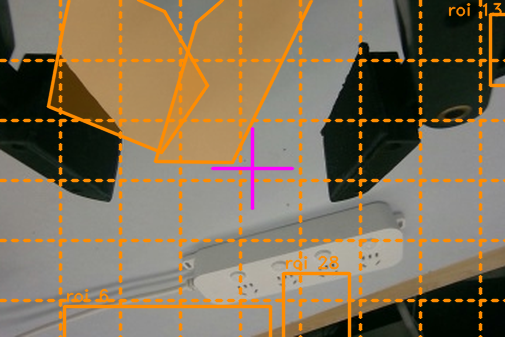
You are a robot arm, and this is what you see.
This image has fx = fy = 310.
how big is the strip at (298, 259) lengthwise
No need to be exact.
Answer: 20 centimeters
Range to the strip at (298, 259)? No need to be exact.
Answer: 29 centimeters
